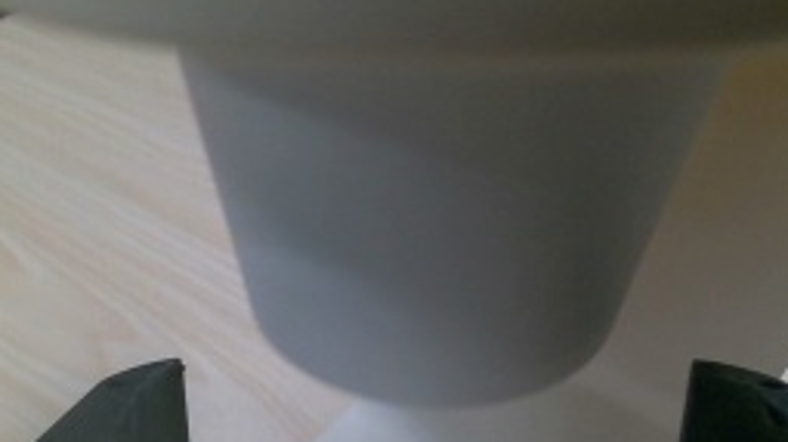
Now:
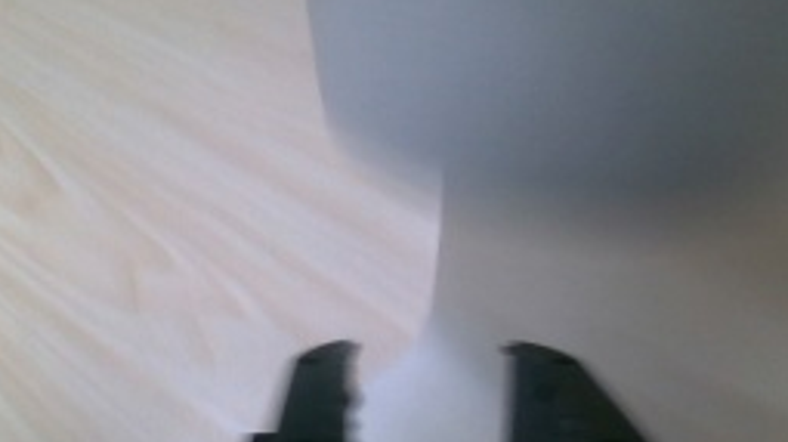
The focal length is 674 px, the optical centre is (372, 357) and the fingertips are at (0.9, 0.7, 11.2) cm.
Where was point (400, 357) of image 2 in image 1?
[343, 412]
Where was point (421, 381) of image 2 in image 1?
[366, 434]
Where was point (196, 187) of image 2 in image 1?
[149, 253]
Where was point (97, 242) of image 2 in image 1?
[61, 316]
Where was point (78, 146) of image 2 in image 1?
[32, 219]
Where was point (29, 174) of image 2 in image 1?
out of view
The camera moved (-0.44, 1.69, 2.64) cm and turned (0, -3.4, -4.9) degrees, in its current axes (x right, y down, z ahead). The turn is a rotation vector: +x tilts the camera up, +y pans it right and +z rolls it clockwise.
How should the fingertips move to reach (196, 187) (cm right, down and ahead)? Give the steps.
Match in image 1: (149, 253)
Lens distortion: small
Corrected for the turn = (149, 253) rotated by (0, 3.4, 4.9) degrees = (202, 238)
Disparity in y = 238 − 187 = 51 px
Pixels from centre = 238 − 357 = -119 px
Depth = (focal length × move down − pixels from centre × move ahead) ÷ disparity = (674 × 1.69 − (-119) × 2.64) ÷ 51 = (1139.06 − (-314.16)) ÷ 51 = 1453.22 ÷ 51 = 28.5 cm
Right of the camera = (x − centre x) × depth ÷ focal length = (196 − 372) × 28.5 ÷ 674 = -7.4 cm
Down from the camera = (y − centre y) × depth ÷ focal length = (187 − 357) × 28.5 ÷ 674 = -7.2 cm
Offset = (right, down, depth) − fingertips = (-7.4, -7.2, 28.5) − (0.9, 0.7, 11.2) = (-8.3, -7.9, 17.3) cm
Between the fingers? no
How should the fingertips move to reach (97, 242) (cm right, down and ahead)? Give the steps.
Match in image 1: (61, 316)
Lens distortion: small
Corrected for the turn = (61, 316) rotated by (0, 3.4, 4.9) degrees = (113, 293)
Disparity in y = 293 − 242 = 51 px
Pixels from centre = 293 − 357 = -64 px
Depth = (focal length × move down − pixels from centre × move ahead) ÷ disparity = (674 × 1.69 − (-64) × 2.64) ÷ 51 = (1139.06 − (-168.96)) ÷ 51 = 1308.02 ÷ 51 = 25.6 cm
Right of the camera = (x − centre x) × depth ÷ focal length = (97 − 372) × 25.6 ÷ 674 = -10.4 cm
Down from the camera = (y − centre y) × depth ÷ focal length = (242 − 357) × 25.6 ÷ 674 = -4.4 cm
Offset = (right, down, depth) − fingertips = (-10.4, -4.4, 25.6) − (0.9, 0.7, 11.2) = (-11.3, -5.1, 14.4) cm
Between the fingers? no
